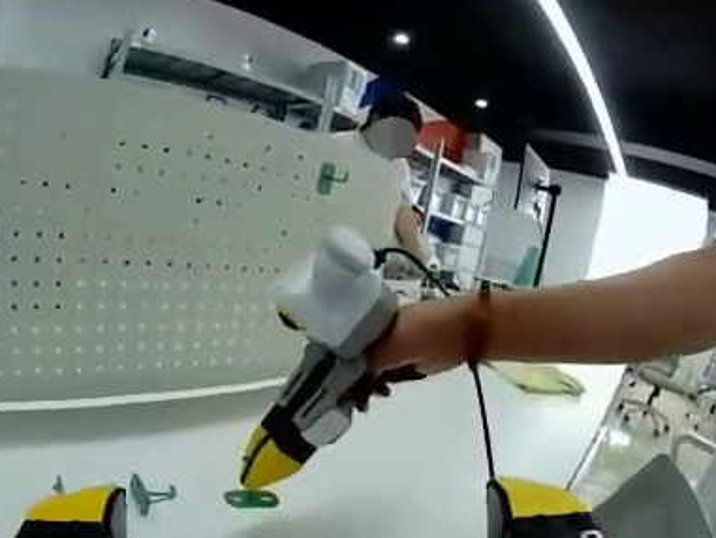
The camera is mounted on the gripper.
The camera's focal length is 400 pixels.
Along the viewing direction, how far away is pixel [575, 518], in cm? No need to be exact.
8 cm
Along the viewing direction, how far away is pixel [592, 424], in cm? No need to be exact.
69 cm
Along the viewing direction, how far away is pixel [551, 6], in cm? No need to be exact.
185 cm
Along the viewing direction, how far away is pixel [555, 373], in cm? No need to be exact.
95 cm
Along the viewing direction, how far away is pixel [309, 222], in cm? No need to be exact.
55 cm
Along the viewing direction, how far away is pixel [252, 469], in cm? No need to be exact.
26 cm
